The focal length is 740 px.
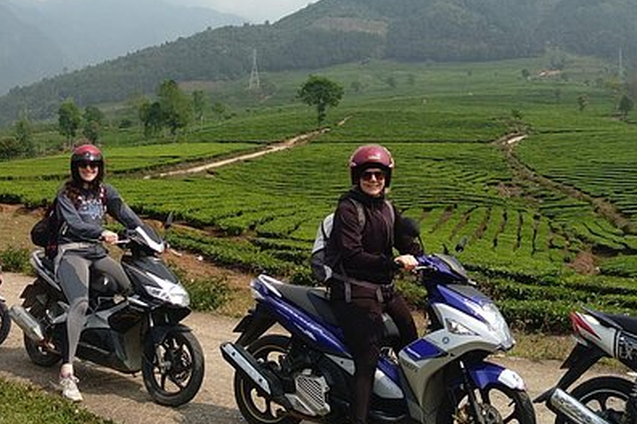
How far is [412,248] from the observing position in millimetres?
5711

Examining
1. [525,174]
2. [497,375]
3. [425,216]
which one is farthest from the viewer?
[525,174]

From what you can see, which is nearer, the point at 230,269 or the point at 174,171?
the point at 230,269

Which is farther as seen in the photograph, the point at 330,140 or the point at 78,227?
the point at 330,140

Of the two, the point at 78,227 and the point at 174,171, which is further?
the point at 174,171

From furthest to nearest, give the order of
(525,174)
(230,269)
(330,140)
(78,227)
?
(330,140) > (525,174) > (230,269) > (78,227)

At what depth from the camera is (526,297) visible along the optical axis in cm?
1499

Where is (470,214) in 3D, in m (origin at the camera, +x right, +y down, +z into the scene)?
(6.96, 0.11, 33.56)

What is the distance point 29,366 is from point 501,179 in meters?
41.6

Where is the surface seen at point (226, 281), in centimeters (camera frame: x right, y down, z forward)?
(-162, 124, 1344)

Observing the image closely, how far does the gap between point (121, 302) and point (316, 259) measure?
2.39 m

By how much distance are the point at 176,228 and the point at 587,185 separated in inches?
1098

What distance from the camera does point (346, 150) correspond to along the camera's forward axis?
2443 inches

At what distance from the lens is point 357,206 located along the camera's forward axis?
5558 mm

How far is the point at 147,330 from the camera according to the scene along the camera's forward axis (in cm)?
722

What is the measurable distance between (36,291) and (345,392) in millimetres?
3989

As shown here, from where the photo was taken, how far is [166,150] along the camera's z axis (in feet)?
206

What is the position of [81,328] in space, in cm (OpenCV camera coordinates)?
(-221, 109, 723)

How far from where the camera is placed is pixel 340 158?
182 ft

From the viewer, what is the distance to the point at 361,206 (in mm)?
5595

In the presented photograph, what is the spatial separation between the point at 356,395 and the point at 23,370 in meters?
4.15

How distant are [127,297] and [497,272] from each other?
1232 cm

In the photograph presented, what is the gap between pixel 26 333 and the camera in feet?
25.6
